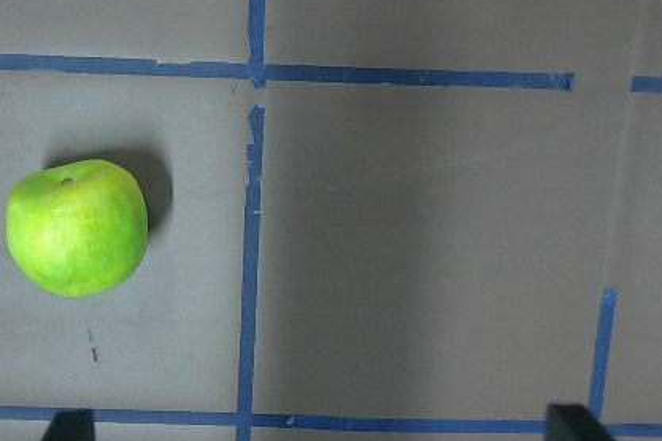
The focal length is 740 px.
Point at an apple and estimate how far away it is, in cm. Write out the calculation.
Pixel: (75, 214)
Endpoints: (8, 245), (147, 213)
Size in pixels = √((147 − 8)² + (245 − 213)²) = 143 px
Physical size ≈ 8.0 cm
Distance from the camera = focal length × physical size / size in pixels = 740 × 8.0 / 143 = 41.4 cm
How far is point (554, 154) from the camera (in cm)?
47.1
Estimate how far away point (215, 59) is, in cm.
46.0
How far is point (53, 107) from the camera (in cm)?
46.5
